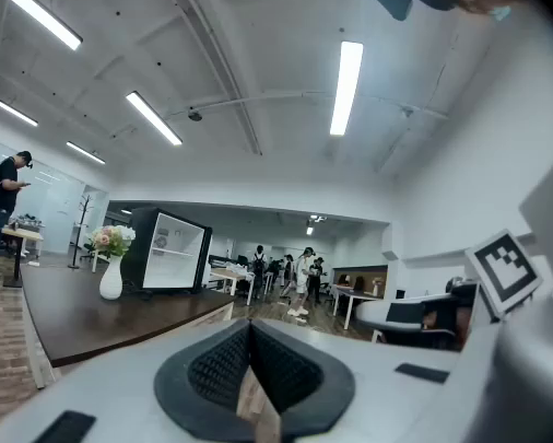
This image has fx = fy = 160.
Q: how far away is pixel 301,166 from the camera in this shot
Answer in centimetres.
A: I'd estimate 348.3 cm.
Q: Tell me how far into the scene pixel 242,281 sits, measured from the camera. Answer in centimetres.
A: Its depth is about 391.6 cm.
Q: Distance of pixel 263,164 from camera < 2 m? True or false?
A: false
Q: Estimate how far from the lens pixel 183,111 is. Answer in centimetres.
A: Around 257.0 cm.
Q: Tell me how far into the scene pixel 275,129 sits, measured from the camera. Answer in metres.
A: It's about 2.961 m away.
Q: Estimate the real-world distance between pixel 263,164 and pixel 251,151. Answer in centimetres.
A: It's about 41.9 cm.
